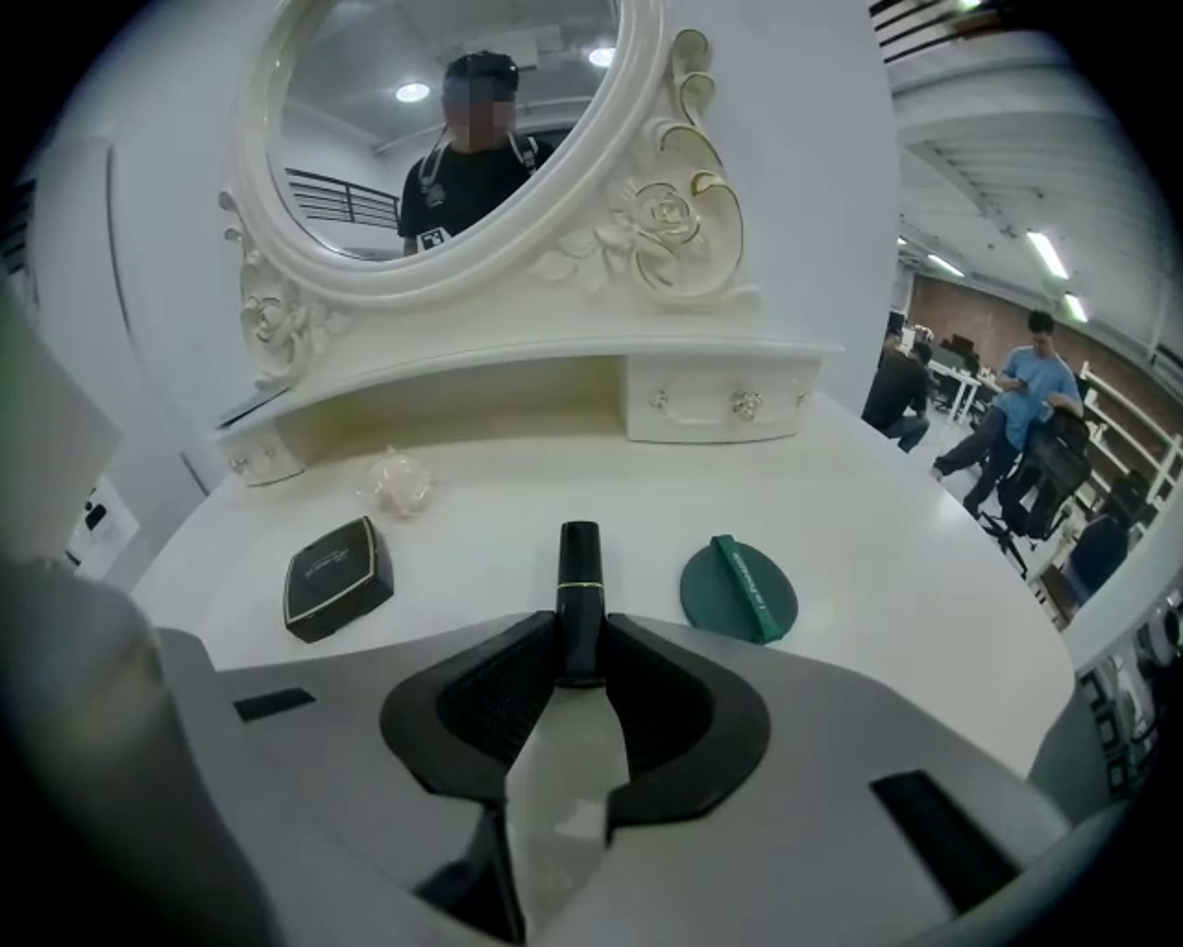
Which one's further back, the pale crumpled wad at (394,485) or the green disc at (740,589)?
pale crumpled wad

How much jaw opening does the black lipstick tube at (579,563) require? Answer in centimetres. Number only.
2.0

